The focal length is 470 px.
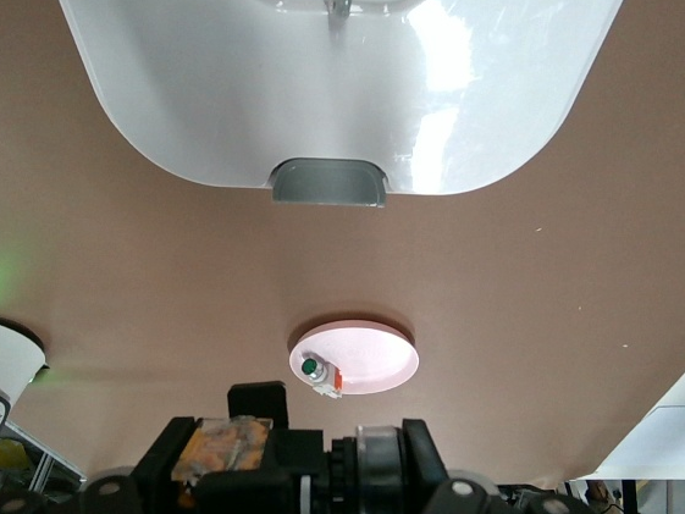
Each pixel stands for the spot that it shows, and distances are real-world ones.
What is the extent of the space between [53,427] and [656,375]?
3.483 ft

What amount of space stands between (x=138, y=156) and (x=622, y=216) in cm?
47.4

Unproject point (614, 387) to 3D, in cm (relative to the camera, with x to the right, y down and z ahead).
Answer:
(42.9, 20.6, 74.7)

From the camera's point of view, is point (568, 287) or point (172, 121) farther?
point (568, 287)

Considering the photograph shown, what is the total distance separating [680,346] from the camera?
65.8 cm

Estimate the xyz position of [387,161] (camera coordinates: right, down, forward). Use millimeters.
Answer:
(24, -50, 253)

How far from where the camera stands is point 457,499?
107 millimetres

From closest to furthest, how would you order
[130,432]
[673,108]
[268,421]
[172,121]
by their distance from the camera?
1. [268,421]
2. [172,121]
3. [673,108]
4. [130,432]

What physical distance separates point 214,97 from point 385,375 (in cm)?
55.1

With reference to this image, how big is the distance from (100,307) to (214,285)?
16.4 centimetres

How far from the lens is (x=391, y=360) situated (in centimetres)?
66.8

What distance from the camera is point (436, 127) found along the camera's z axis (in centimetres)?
23.7

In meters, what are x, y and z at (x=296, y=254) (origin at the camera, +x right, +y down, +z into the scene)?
(-0.052, -0.002, 0.524)

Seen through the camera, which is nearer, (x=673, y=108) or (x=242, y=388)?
(x=242, y=388)

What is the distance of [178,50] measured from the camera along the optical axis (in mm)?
209

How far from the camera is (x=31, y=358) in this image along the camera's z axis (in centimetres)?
65.2

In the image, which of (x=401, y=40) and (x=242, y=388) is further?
(x=401, y=40)

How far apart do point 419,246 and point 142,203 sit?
0.290m

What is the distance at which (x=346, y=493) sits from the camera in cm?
12.3

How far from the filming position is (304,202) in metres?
0.265

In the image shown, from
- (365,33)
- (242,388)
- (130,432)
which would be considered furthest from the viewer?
(130,432)

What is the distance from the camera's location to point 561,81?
220 millimetres
